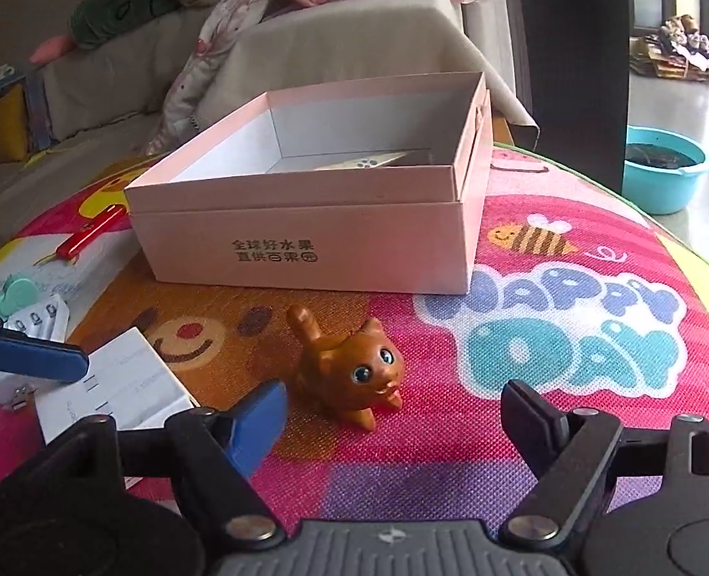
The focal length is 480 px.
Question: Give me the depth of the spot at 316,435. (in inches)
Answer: 7.1 inches

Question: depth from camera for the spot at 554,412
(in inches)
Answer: 4.1 inches

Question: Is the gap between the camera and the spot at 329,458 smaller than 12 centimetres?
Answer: No

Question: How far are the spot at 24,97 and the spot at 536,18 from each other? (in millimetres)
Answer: 1585 millimetres

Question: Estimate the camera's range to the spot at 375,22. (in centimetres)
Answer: 46.0 centimetres

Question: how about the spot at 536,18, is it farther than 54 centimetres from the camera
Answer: Yes

